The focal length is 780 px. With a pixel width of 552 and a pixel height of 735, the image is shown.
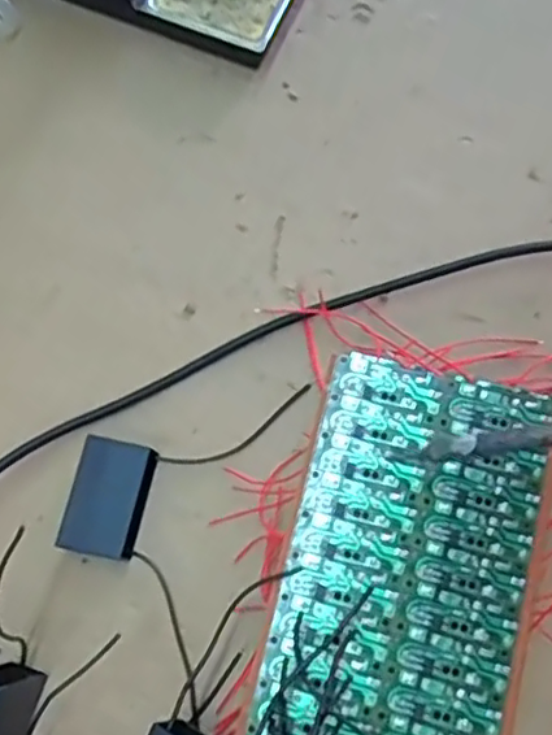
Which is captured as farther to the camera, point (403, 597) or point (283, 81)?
point (283, 81)

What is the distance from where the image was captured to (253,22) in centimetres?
38.8

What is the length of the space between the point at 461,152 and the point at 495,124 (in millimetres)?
23

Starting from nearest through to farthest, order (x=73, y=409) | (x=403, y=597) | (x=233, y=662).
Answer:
(x=403, y=597)
(x=233, y=662)
(x=73, y=409)

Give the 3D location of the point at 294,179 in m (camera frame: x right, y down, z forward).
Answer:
(0.009, -0.091, 0.380)

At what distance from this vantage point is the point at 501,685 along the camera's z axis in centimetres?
28.2

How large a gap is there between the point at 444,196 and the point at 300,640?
0.705ft

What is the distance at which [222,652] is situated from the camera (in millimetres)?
332

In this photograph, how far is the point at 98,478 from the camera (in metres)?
0.340

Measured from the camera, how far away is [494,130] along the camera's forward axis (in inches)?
14.96

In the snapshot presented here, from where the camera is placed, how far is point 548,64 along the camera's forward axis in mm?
383

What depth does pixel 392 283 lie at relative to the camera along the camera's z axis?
0.354 meters

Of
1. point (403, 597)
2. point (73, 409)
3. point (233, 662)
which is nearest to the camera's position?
point (403, 597)

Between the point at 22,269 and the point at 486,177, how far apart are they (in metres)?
0.230

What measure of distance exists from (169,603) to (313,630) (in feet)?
0.238

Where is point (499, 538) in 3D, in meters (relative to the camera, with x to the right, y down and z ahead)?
(0.086, 0.066, 0.295)

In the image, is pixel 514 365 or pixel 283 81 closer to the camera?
pixel 514 365

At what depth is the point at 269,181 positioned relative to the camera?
382 mm

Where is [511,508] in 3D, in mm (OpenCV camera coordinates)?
(91, 55, 297)

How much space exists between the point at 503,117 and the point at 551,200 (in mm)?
49

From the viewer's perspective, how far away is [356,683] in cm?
28.9

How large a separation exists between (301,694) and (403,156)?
24.6 cm
